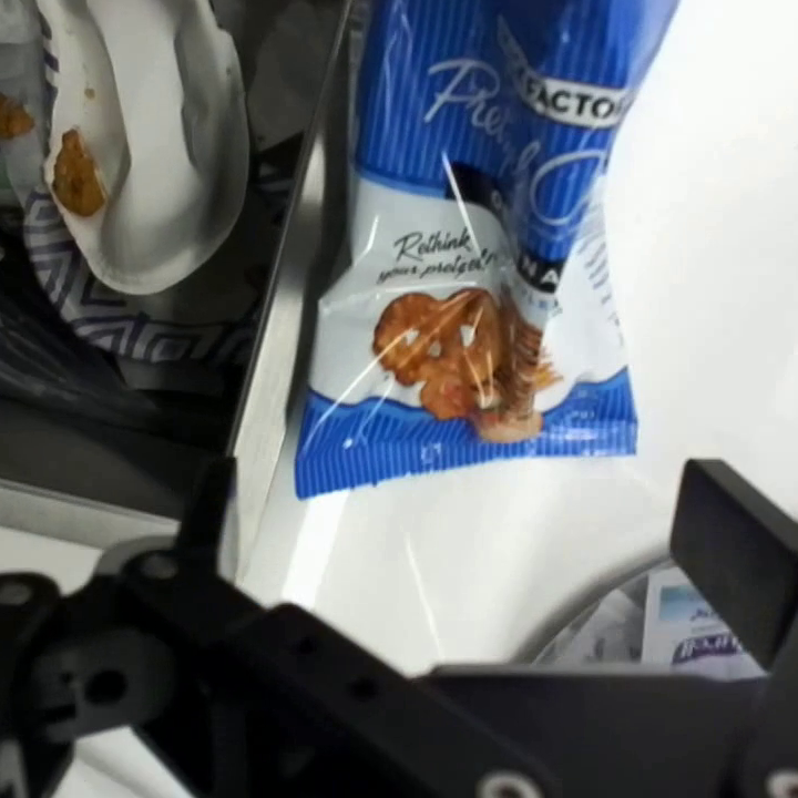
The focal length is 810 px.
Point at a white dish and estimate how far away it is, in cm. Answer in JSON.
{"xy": [142, 57], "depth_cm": 35.5}
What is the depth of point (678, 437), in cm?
29.1
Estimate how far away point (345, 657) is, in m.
0.09
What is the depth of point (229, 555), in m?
0.14
